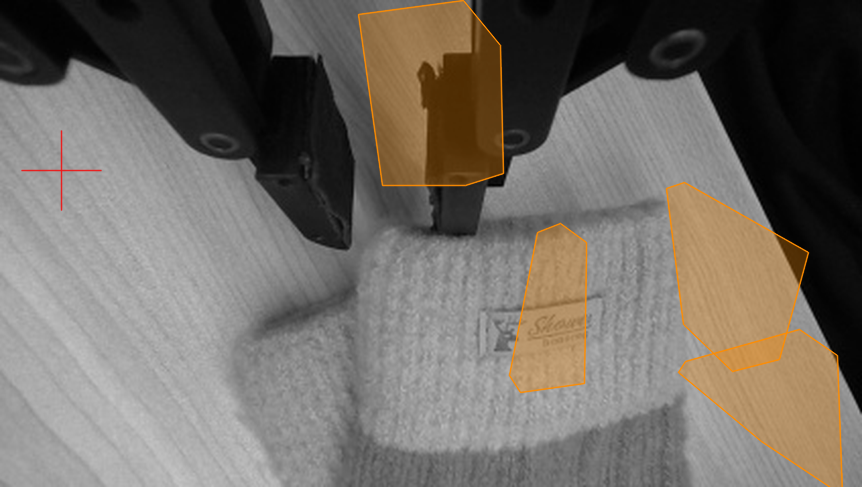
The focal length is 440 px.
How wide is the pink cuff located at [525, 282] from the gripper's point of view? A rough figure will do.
about 6 cm
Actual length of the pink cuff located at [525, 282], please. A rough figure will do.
about 8 cm
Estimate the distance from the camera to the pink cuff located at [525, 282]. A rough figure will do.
about 11 cm
